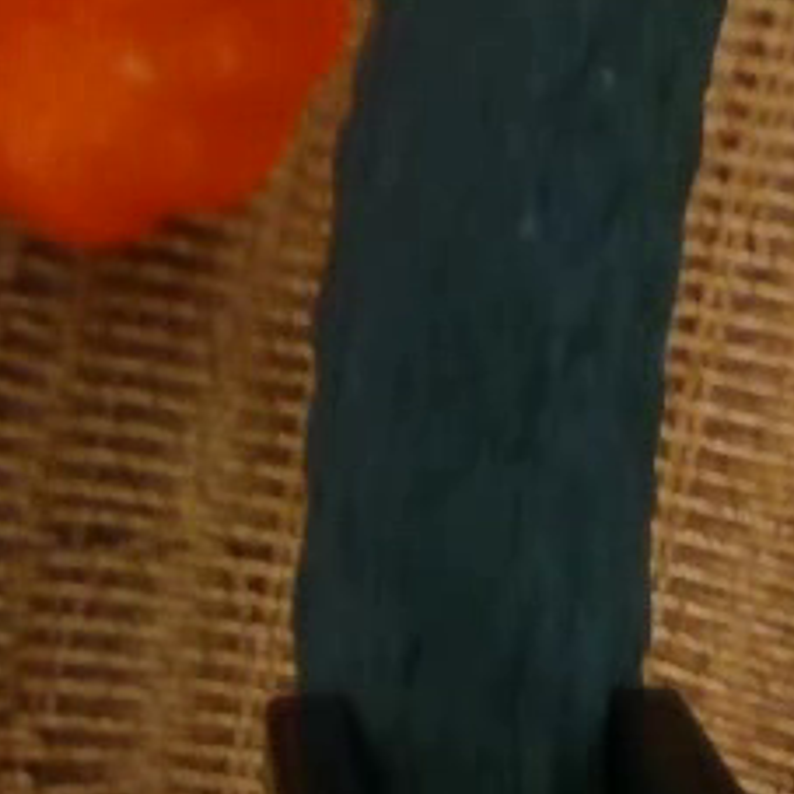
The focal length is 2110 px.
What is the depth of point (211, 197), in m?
0.321
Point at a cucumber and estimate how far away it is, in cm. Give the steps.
Location: (515, 159)
Endpoints: (312, 410), (654, 437)
Size in the image = √((654 - 312)² + (437 - 410)²) = 343 px
Actual size ≈ 3.0 cm
Depth = focal length × actual size / size in the image = 2110 × 3.0 / 343 = 18.5 cm
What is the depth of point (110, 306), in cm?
35.4
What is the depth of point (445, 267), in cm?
18.0
